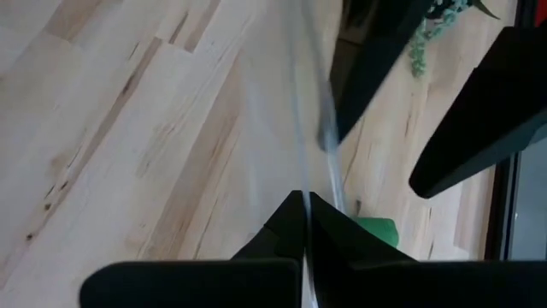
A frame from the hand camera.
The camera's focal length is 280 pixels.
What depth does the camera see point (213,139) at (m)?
about 0.296 meters

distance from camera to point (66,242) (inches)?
about 9.5 inches

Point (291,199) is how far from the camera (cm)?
about 9.5 centimeters

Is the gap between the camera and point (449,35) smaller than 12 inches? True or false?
false

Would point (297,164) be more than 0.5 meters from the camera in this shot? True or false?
false

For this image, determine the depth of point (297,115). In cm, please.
about 32.9 centimeters

